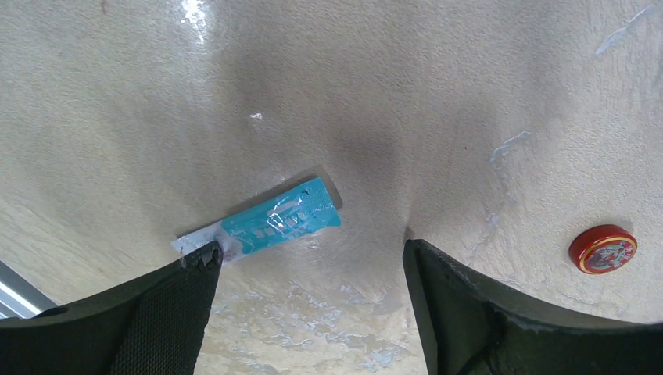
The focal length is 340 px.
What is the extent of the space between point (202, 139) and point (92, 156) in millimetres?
44

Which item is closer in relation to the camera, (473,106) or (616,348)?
(616,348)

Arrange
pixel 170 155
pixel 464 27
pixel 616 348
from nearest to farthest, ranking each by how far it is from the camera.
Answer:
pixel 616 348 < pixel 464 27 < pixel 170 155

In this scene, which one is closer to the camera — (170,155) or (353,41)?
(353,41)

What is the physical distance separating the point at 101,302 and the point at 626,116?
177 millimetres

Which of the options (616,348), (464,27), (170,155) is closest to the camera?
(616,348)

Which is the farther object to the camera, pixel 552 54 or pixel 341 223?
pixel 341 223

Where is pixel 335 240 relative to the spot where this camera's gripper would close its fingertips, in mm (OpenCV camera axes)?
(7, -3, 4)

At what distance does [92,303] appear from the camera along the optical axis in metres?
0.080

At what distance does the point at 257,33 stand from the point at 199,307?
97 mm

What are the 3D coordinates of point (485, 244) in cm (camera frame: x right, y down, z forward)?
(6.9, 2.5, 15.6)

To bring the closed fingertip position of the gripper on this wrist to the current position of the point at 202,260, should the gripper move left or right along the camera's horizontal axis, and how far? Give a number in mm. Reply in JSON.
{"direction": "left", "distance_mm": 42}

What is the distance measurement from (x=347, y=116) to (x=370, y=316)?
0.115 meters

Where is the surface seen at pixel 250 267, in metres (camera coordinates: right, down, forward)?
(-0.041, 0.037, 0.161)

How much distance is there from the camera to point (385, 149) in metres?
0.128

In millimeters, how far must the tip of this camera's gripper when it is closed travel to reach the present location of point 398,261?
40

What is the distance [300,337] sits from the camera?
0.635 feet

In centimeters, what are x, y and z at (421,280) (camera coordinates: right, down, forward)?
(3.5, 3.7, 13.8)

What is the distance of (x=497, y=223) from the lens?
5.87 inches

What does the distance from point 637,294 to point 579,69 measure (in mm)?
141

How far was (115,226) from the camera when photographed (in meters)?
0.146

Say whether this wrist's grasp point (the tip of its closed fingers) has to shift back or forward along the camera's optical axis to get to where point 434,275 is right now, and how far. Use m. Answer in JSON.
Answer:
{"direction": "back", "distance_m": 0.027}

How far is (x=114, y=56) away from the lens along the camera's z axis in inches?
4.23

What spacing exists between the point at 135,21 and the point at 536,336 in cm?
13.2

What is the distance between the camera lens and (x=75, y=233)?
5.81 inches

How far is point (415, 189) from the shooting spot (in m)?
0.138

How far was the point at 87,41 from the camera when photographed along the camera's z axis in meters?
0.105
